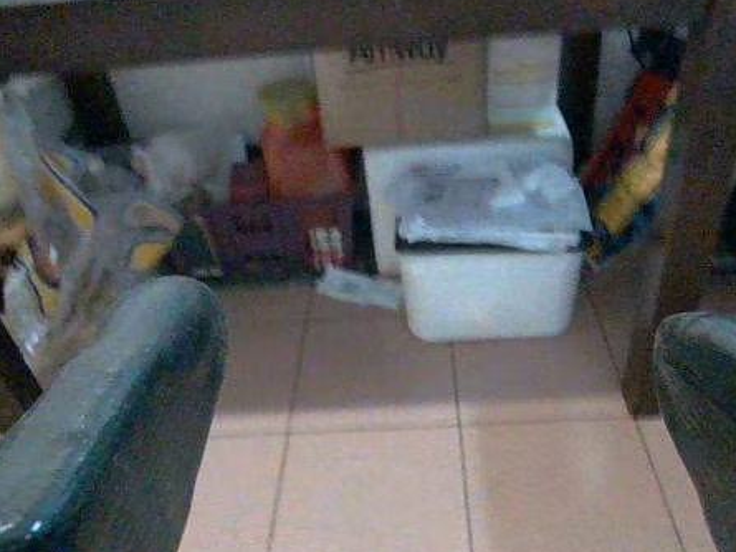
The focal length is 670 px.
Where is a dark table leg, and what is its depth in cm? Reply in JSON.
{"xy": [728, 43], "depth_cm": 69.6}
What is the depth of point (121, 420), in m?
0.066
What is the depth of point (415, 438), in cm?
106.4
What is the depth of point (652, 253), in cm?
90.7
